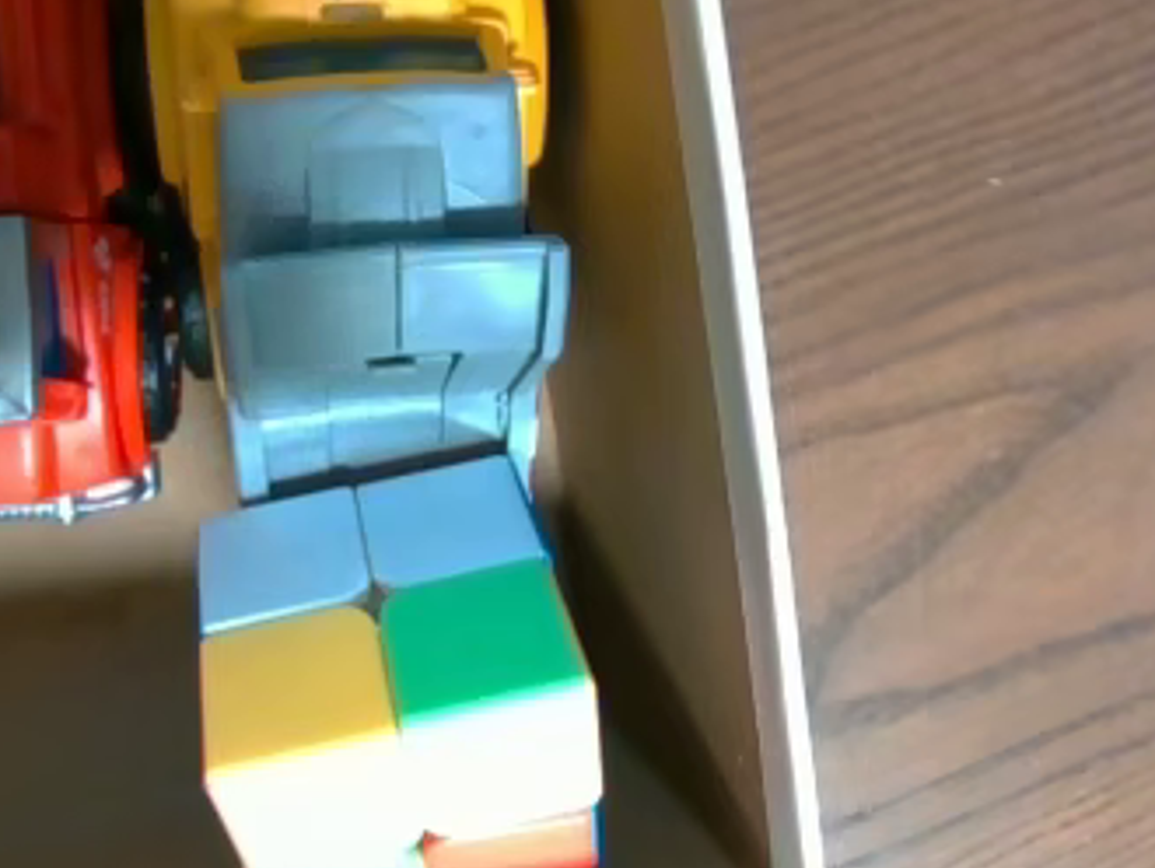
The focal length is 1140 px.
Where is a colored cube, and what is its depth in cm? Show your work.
Pixel: (481, 645)
Endpoints: (463, 574), (524, 819)
Size in pixels = √((524 - 463)² + (819 - 574)²) = 252 px
Real size ≈ 3.0 cm
Depth = focal length × real size / size in pixels = 1140 × 3.0 / 252 = 13.6 cm
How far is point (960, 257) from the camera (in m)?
0.244
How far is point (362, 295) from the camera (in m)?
0.142
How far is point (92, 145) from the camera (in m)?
0.154
